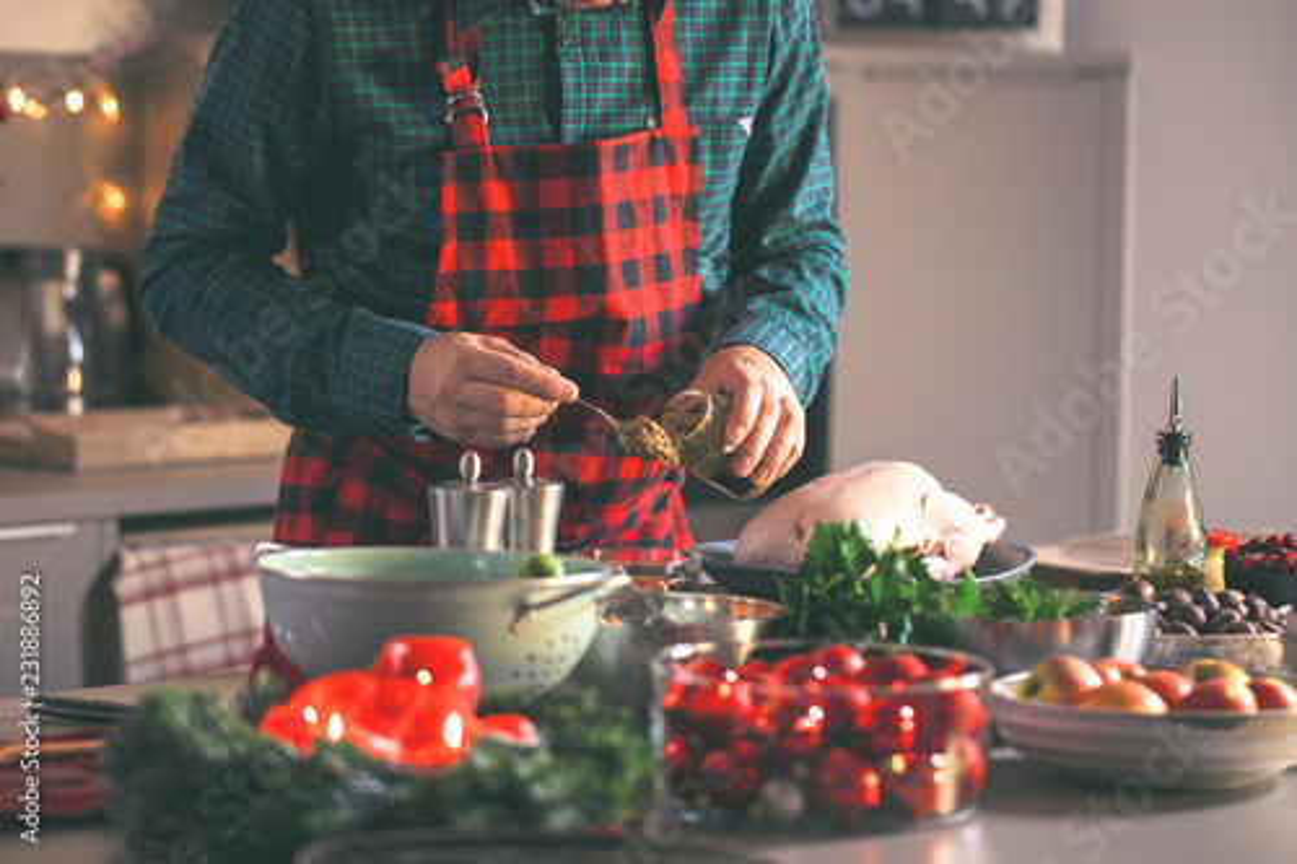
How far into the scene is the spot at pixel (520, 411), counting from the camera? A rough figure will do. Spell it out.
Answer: two hundred thirty-five centimetres
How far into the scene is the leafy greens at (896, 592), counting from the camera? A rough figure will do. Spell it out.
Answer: two hundred centimetres
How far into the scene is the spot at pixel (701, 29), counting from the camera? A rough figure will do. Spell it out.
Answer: two hundred seventy-eight centimetres
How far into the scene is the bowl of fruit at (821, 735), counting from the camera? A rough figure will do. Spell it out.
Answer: one hundred sixty-nine centimetres
